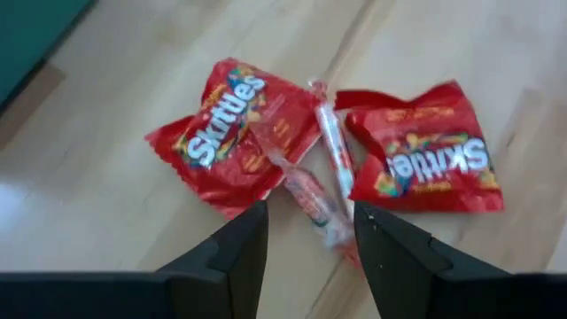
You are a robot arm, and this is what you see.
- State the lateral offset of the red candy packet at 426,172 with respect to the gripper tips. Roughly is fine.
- Best guess: 6 cm to the right.
